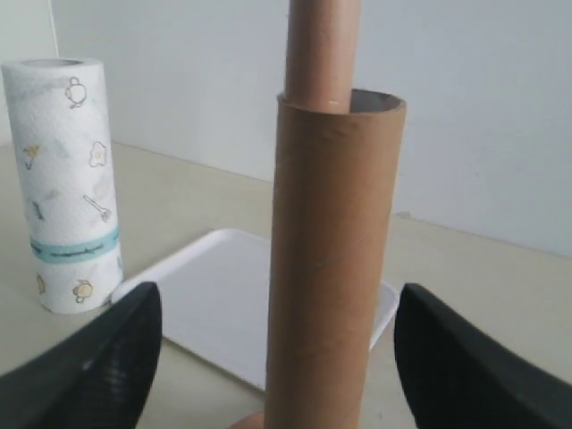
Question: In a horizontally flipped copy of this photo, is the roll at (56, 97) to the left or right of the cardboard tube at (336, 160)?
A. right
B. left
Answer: A.

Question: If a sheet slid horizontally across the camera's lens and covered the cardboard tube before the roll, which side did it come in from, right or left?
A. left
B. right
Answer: B.

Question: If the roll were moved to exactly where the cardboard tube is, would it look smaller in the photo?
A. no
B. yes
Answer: A.

